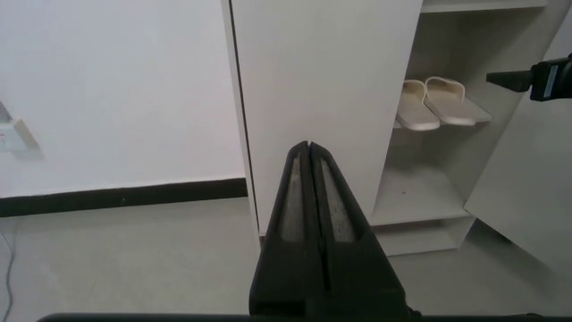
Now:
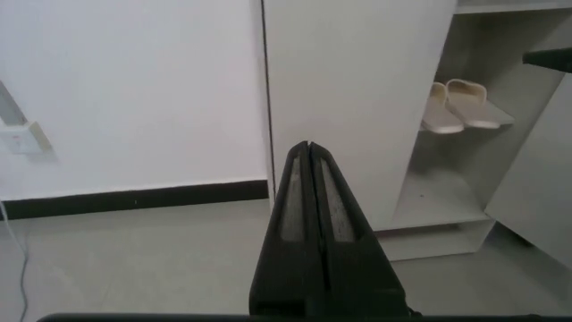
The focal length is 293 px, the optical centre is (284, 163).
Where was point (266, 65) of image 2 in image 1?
[237, 63]
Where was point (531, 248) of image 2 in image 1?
[510, 245]
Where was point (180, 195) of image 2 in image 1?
[167, 193]
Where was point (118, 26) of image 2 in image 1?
[100, 25]
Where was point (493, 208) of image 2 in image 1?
[473, 205]
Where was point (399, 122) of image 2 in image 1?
[373, 120]
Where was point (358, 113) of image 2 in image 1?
[332, 110]
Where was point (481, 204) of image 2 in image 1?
[462, 201]
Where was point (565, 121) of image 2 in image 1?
[536, 118]
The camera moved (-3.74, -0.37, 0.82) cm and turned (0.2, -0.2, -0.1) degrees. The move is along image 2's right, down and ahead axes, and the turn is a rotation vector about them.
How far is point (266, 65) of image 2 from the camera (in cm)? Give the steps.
Same point in image 1: (237, 63)
Lens distortion: small
Without the rotation = (237, 63) rotated by (-0.2, 0.2, 0.1) degrees = (238, 64)
Disparity in x = 238 - 266 = -28 px
Pixels from centre = 238 - 284 = -46 px
Depth = (focal length * move right - pixels from centre * move ahead) / disparity = (293 * (-3.74) - (-46) * 0.82) / (-28) = (-1095.82 - (-37.72)) / (-28) = -1058.1 / (-28) = 37.8 cm
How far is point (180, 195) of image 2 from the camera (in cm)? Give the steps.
Same point in image 1: (167, 193)
Lens distortion: small
Without the rotation = (167, 193) rotated by (-0.2, 0.2, 0.1) degrees = (168, 194)
Disparity in x = 168 - 180 = -12 px
Pixels from centre = 168 - 284 = -116 px
Depth = (focal length * move right - pixels from centre * move ahead) / disparity = (293 * (-3.74) - (-116) * 0.82) / (-12) = (-1095.82 - (-95.12)) / (-12) = -1000.7 / (-12) = 83.4 cm
